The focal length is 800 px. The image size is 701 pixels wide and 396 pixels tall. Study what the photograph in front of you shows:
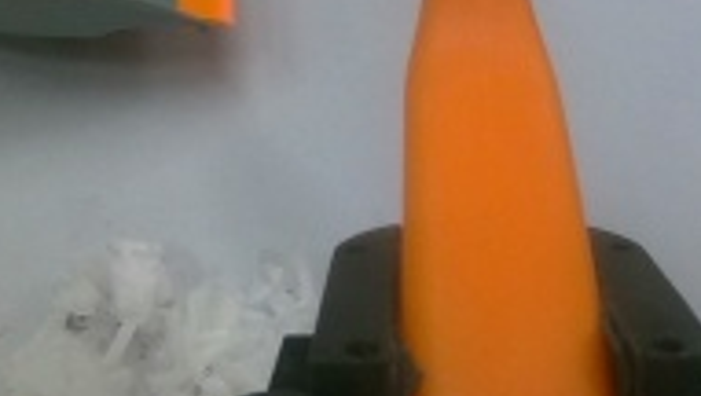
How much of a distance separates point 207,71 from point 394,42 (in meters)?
0.066

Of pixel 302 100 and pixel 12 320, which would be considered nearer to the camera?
pixel 12 320

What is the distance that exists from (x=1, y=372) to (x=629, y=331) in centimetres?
16.6

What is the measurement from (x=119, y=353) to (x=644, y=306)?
0.147m

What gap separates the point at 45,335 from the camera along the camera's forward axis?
205mm

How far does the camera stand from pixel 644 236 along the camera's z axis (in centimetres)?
21.5

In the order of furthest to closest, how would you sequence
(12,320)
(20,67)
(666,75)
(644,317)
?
(20,67)
(666,75)
(12,320)
(644,317)

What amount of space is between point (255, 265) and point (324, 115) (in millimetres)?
65

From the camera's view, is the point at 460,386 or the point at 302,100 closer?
the point at 460,386

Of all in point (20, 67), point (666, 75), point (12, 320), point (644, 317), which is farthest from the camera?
point (20, 67)

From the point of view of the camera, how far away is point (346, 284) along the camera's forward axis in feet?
0.318

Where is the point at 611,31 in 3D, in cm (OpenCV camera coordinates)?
(9.4, -6.0, 28.4)

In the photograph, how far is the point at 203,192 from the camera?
0.780 feet

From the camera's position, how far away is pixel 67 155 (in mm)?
253

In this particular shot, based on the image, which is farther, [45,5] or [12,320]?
[45,5]

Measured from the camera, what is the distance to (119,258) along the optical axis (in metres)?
0.221

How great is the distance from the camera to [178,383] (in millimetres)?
192

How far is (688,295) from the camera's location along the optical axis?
200mm

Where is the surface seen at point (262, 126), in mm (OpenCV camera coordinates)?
(-27, -22, 258)

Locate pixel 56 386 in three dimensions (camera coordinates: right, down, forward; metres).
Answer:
(-0.070, 0.045, 0.194)

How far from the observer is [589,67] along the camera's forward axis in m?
0.269

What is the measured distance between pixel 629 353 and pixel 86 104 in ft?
0.753
